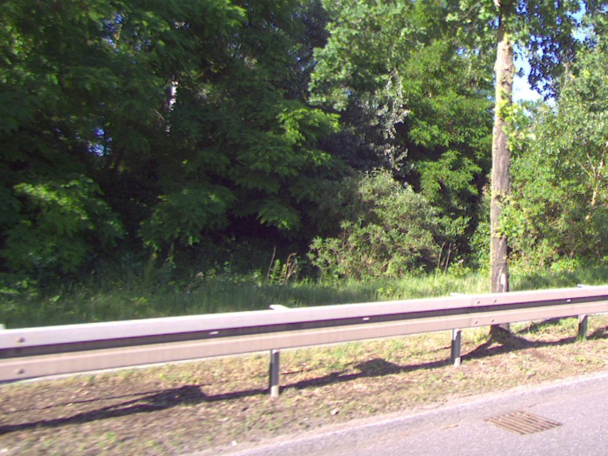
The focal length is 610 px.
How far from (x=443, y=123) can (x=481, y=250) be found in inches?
156

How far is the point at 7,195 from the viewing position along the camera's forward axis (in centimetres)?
1351

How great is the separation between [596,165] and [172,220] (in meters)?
13.3

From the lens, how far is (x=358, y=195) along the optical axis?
1352 cm

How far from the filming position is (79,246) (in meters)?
12.4

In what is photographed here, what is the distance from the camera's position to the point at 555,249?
57.8 ft

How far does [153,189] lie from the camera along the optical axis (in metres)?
16.4

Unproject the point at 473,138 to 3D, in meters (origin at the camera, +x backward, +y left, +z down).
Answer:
(-19.50, -5.61, -2.86)

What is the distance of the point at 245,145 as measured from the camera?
44.6 ft

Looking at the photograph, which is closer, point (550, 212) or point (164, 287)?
point (164, 287)

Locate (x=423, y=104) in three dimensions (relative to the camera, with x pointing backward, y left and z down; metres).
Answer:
(-17.17, -3.47, -3.45)

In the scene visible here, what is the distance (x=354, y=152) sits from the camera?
1654 cm

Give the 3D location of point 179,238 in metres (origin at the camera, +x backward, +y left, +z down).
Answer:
(-13.90, 2.68, 0.23)

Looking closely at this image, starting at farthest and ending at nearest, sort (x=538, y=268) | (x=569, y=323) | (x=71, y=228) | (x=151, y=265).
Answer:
(x=538, y=268) > (x=151, y=265) > (x=71, y=228) > (x=569, y=323)

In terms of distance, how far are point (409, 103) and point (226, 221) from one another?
22.1ft

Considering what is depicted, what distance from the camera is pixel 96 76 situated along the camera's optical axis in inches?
406

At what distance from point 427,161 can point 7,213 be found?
10441 mm

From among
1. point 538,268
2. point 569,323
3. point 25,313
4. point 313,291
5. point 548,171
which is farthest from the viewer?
point 548,171

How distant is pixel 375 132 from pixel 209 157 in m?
4.98

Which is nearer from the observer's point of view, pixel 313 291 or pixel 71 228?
pixel 313 291

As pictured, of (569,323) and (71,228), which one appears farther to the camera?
(71,228)

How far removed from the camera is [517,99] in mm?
6850

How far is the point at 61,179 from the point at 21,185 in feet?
3.56
